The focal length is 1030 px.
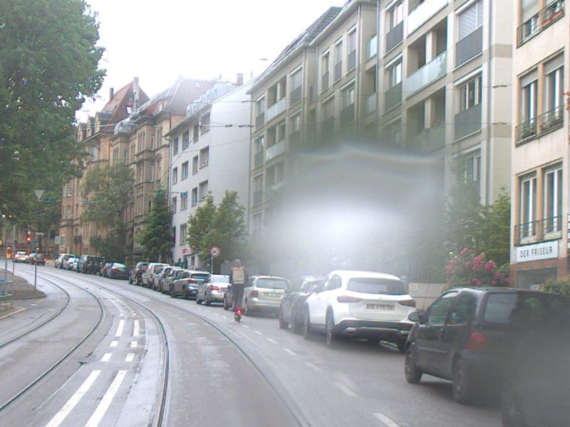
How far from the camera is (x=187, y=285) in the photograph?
192ft

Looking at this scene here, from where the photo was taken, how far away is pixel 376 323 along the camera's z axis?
832 inches

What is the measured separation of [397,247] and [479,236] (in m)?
3.30

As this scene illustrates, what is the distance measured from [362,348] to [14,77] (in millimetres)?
44809

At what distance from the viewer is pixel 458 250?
36707mm

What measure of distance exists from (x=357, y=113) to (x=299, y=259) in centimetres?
823

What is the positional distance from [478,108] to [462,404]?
28617 millimetres

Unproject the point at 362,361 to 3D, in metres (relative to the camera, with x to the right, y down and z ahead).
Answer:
(1.34, 2.43, 17.67)

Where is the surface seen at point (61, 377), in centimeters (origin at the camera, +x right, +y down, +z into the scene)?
(-310, 217, 1405)

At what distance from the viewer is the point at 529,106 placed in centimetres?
3024

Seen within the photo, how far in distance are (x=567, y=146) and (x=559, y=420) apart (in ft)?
61.0

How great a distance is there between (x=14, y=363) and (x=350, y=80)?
43.8 m

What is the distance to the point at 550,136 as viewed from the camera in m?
27.6

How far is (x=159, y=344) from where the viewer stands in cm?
1969

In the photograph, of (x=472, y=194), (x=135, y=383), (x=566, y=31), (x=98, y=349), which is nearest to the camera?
(x=135, y=383)

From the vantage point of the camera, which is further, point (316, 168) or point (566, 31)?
point (316, 168)

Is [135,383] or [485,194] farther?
[485,194]

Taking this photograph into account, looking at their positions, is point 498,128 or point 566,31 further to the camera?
point 498,128

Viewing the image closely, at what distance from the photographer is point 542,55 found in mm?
28375

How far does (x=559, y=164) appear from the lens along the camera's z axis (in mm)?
27416

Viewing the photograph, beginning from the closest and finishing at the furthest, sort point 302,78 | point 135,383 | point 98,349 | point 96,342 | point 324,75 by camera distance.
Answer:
point 135,383 < point 98,349 < point 96,342 < point 324,75 < point 302,78

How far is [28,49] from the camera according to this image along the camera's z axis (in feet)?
200

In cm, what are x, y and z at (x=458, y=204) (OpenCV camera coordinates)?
(613, -28, 3661)
